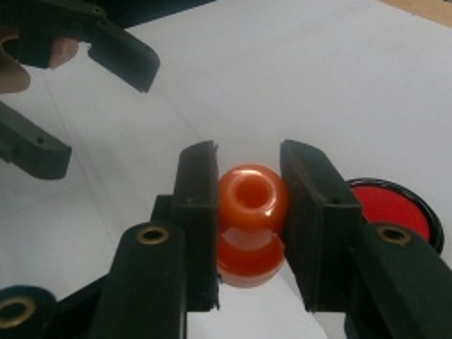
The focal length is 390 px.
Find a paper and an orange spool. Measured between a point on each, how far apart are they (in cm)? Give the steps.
Paper: pixel (433, 112), depth ~ 30.4 cm
Orange spool: pixel (253, 196), depth ~ 9.3 cm
Gap in the image plane ~ 16.7 cm
Depth gap = 30.4 - 9.3 = 21.1 cm
Straight-line distance = sqrt(gap in the image plane**2 + depth gap**2) = sqrt(16.7**2 + 21.1**2) = 26.9 cm
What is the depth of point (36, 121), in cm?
35.6
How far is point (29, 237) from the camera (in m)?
0.254
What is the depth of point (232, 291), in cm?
21.0
